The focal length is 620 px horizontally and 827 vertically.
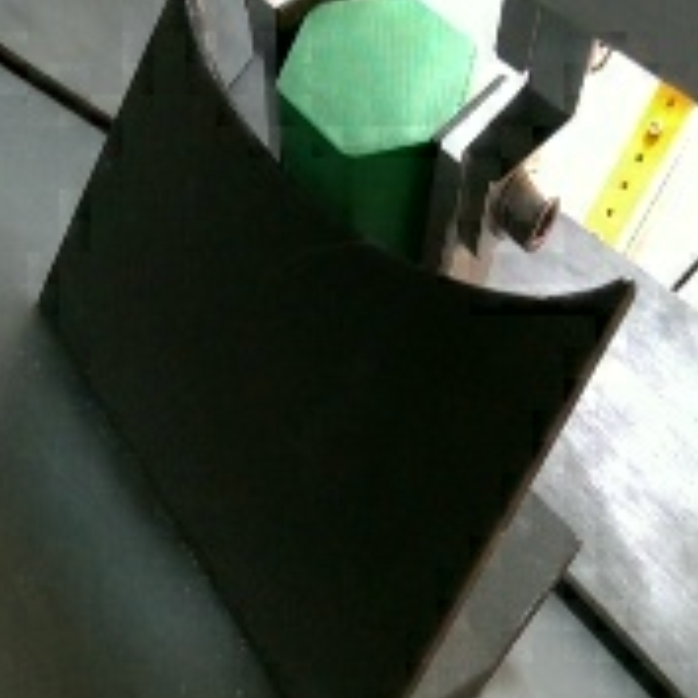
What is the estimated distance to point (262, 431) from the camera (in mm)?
118

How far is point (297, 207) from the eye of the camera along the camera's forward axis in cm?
12.1

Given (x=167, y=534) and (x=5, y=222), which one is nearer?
(x=167, y=534)

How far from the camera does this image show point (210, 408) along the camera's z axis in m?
0.126

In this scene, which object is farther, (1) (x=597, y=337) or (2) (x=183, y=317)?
(2) (x=183, y=317)

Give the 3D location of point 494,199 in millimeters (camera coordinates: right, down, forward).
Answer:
(26, -20, 110)

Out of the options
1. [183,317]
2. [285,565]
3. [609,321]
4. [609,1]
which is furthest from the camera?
[183,317]

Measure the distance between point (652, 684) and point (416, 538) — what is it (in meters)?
0.234

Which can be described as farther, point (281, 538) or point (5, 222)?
point (5, 222)

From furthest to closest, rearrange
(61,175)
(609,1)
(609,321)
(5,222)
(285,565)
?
(61,175)
(5,222)
(285,565)
(609,321)
(609,1)

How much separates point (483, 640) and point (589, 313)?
0.094 m

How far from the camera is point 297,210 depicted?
121 millimetres

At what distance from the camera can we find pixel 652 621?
289 millimetres

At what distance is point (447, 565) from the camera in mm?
98

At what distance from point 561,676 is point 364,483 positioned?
142 millimetres

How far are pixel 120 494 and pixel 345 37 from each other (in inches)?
3.23

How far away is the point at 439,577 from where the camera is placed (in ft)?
0.323

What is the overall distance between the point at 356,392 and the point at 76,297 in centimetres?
8.2

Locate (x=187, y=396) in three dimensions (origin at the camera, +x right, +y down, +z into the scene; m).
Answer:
(-0.034, 0.007, 0.129)

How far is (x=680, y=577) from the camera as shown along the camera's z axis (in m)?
0.301

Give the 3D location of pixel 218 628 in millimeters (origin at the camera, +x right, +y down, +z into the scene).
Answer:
(-23, 37, 108)

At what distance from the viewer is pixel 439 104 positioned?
0.119m
